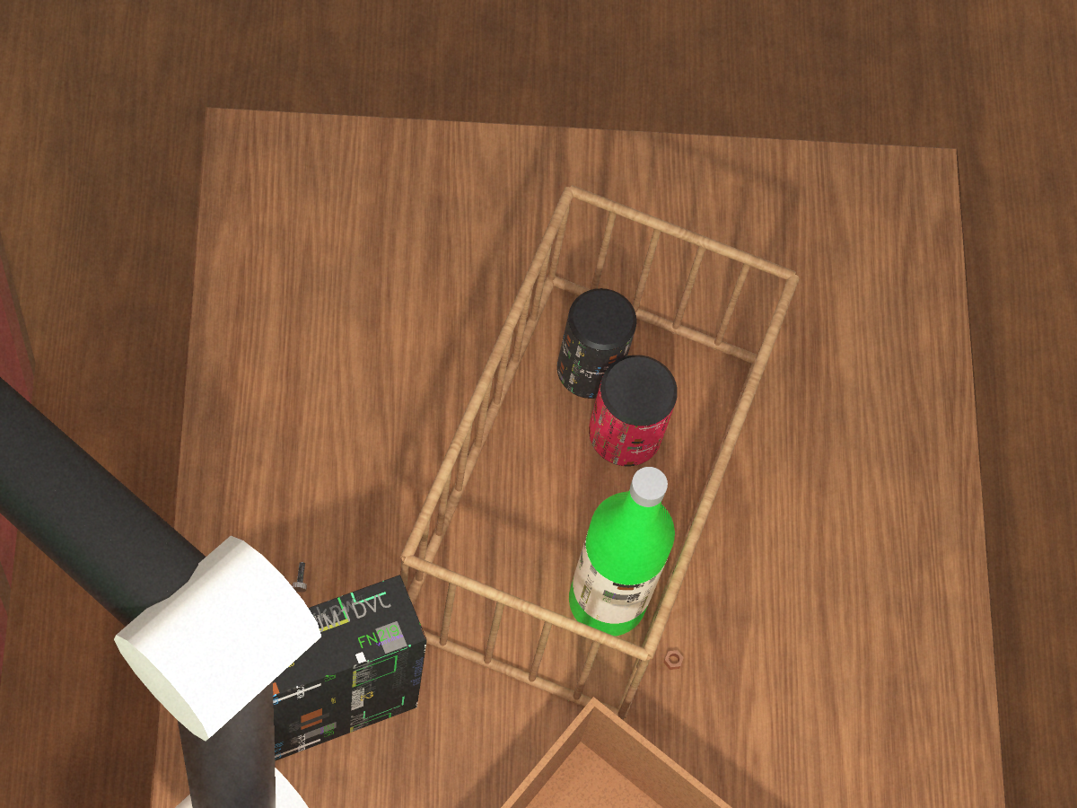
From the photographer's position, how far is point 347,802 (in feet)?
6.824

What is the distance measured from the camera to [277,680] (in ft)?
6.252

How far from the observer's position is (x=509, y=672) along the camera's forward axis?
2132mm

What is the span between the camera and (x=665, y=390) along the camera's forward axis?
7.074 ft

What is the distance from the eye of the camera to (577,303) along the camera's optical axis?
7.123 feet

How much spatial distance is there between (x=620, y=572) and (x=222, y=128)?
68.7cm

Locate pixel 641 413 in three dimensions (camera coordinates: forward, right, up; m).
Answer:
(2.144, 0.097, -0.009)

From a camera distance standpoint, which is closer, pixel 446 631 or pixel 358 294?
pixel 446 631

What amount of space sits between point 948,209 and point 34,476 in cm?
124.9

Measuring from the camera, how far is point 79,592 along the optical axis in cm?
285.4

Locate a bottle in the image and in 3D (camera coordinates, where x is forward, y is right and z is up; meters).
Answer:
(623, 556), at (1.986, 0.074, -0.134)

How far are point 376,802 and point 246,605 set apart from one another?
2.482 ft

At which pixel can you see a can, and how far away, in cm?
(632, 409), 214.5 cm

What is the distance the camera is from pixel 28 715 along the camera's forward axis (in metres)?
2.785

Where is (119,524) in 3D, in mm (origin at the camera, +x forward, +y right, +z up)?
(1407, -260, -75)

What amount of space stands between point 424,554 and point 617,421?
0.225 metres

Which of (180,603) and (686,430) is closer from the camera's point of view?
(180,603)

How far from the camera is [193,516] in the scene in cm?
217.8

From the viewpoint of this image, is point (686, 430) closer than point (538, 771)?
No
